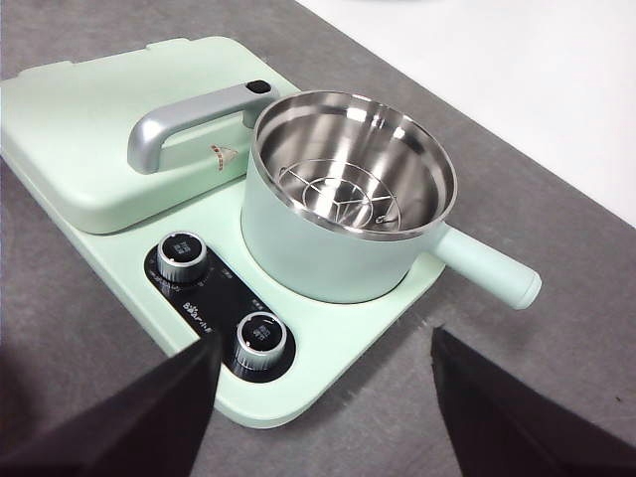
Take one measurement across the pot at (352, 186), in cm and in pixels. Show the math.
True size: about 14.3 cm
Opposite edges: (389, 290), (395, 110)
Apparent size = sqrt((395 - 389)^2 + (290 - 110)^2) = 180 px
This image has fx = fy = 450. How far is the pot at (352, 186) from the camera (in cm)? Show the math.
Distance from the camera = focal length * true size / apparent size = 450 * 14.3 / 180 = 35.8 cm
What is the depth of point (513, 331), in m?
0.441
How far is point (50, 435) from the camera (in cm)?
7.4
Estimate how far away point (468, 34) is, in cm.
63.9
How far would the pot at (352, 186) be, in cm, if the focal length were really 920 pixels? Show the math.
Distance from the camera = focal length * true size / apparent size = 920 * 14.3 / 180 = 73.1 cm
